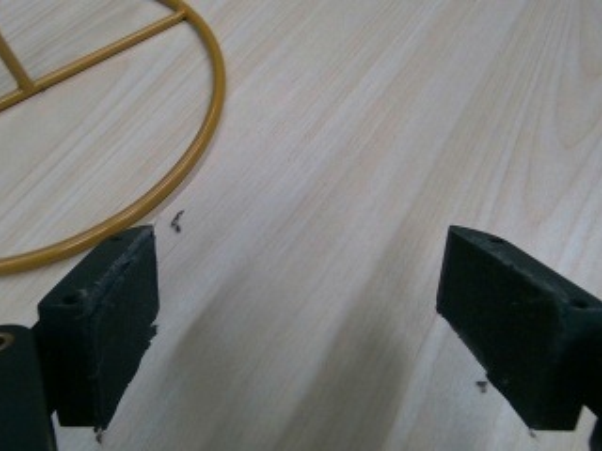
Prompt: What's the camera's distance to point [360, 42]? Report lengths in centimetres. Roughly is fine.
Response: 18 centimetres, roughly.

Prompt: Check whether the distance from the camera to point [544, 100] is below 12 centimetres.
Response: no

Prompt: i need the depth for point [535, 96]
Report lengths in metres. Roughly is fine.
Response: The depth is 0.17 metres.

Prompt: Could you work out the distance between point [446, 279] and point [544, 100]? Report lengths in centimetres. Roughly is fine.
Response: Approximately 12 centimetres.

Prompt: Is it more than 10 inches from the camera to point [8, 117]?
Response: no

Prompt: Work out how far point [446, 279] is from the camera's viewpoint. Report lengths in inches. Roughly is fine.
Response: Roughly 4 inches from the viewpoint.

